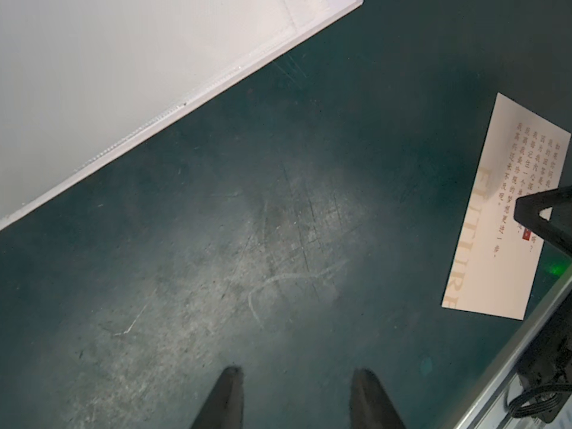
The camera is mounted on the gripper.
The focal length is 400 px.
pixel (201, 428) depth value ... 3.1 inches.
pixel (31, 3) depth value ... 5.4 inches.
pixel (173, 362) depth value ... 7.8 inches.
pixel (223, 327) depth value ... 8.0 inches.
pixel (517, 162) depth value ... 11.2 inches.
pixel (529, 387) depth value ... 12.9 inches.
